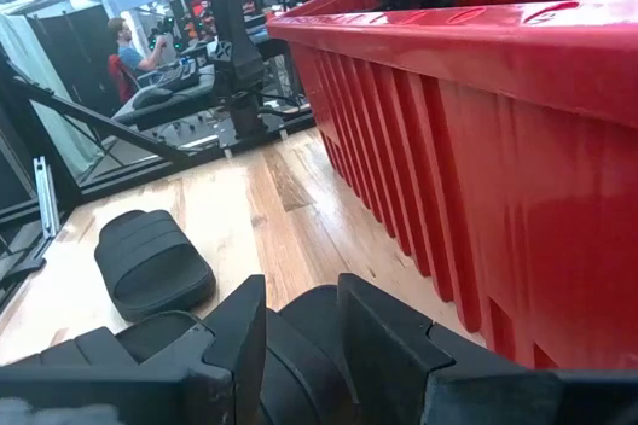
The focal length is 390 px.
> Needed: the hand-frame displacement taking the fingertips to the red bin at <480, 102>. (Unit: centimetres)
6.4 cm right, 4.6 cm up and 4.7 cm forward from the fingertips.
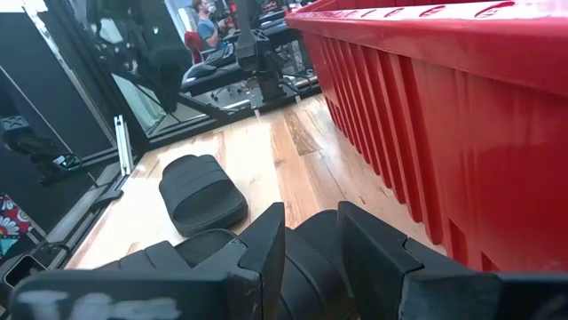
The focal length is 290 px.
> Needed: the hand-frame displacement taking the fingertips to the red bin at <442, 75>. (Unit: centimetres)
6.5 cm right, 4.6 cm up and 4.9 cm forward from the fingertips.
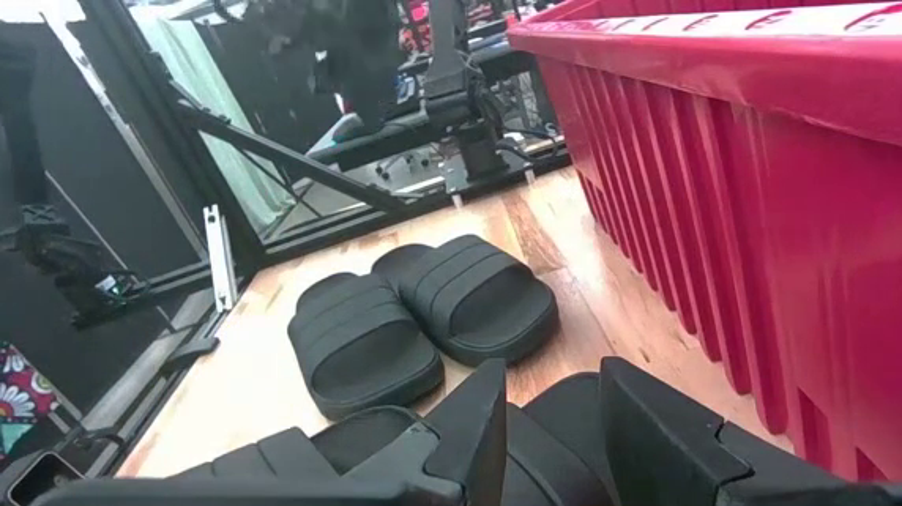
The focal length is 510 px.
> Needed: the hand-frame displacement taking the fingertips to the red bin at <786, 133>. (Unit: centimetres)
6.5 cm right, 4.6 cm up and 4.8 cm forward from the fingertips.
